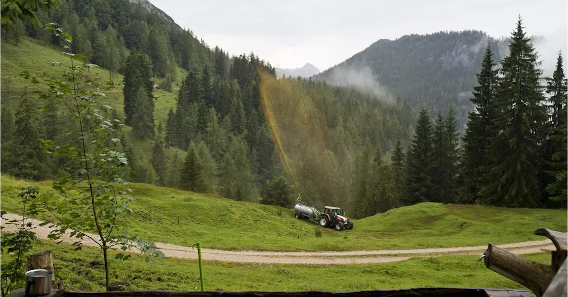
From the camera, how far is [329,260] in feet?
78.1

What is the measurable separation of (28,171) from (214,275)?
63.5 m

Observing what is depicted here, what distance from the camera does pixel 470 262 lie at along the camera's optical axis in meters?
21.8

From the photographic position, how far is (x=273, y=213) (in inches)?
1882

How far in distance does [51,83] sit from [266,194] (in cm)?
5859

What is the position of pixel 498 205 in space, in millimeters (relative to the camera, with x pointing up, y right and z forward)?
(-7128, 26662, 48406)

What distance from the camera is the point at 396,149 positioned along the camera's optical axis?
7288 cm

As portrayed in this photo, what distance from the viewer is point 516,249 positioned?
87.7 ft

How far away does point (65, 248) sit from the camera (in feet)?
57.2

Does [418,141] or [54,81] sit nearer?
[54,81]

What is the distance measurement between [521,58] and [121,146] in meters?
70.9

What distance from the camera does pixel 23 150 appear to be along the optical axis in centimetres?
6881

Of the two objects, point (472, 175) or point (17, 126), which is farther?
point (17, 126)

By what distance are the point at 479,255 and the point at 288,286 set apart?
595 inches

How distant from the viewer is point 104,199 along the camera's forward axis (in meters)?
6.58

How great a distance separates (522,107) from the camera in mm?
47750

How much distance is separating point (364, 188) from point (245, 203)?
3583cm

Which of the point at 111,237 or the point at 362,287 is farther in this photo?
the point at 362,287

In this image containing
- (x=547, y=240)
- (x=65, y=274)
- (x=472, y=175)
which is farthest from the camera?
(x=472, y=175)

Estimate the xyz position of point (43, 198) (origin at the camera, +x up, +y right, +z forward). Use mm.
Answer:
(-810, -3880, 6277)

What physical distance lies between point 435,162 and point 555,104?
17878 millimetres

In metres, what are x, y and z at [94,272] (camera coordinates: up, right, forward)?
(-4.30, -6.60, 13.52)

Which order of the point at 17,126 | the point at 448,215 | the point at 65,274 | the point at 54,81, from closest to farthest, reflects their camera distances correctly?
the point at 54,81 → the point at 65,274 → the point at 448,215 → the point at 17,126
